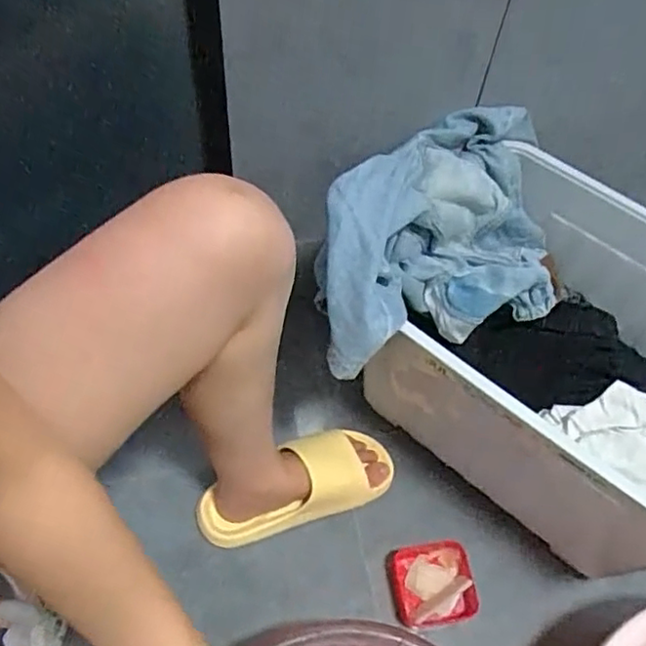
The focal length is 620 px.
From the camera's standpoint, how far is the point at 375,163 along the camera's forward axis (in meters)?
0.602

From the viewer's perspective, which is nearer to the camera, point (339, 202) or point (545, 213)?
point (339, 202)

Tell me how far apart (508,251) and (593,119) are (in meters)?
0.277

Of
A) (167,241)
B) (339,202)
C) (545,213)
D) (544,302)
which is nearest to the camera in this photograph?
(167,241)

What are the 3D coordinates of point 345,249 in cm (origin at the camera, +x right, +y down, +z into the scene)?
(2.1, -6.7, 56.2)

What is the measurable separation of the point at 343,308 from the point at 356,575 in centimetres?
38.0

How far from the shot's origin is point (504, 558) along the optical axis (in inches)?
30.09

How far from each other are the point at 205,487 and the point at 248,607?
14.9 centimetres

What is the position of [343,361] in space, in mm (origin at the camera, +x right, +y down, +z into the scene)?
(19, 36, 578)

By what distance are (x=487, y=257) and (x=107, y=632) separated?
1.692 ft

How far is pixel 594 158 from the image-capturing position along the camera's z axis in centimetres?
91.4

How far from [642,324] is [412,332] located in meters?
0.357

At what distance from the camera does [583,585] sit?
73.5 centimetres

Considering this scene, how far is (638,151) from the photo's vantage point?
896 millimetres

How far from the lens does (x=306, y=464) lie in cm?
74.2

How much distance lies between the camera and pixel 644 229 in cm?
69.2

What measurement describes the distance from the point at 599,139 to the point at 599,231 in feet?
0.732

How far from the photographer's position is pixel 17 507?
36.6 cm

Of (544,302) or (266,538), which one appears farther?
(266,538)

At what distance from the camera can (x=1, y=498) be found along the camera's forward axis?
0.358m

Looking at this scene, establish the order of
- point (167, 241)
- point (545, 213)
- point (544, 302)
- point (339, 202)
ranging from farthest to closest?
point (545, 213) → point (544, 302) → point (339, 202) → point (167, 241)

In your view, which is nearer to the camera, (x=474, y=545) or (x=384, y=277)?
(x=384, y=277)

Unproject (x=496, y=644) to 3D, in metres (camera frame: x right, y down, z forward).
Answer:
(0.199, 0.369, 0.709)
